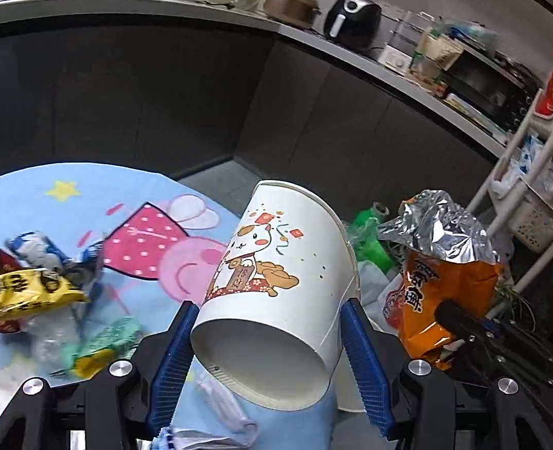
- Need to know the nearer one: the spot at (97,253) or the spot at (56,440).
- The spot at (56,440)
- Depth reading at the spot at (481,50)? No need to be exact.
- 41 in
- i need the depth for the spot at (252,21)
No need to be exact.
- 43 in
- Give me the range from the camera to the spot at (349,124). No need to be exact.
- 52 in
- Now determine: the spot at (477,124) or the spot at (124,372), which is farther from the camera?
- The spot at (477,124)
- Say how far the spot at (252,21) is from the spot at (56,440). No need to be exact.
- 54 in
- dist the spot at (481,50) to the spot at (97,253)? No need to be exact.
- 62 in
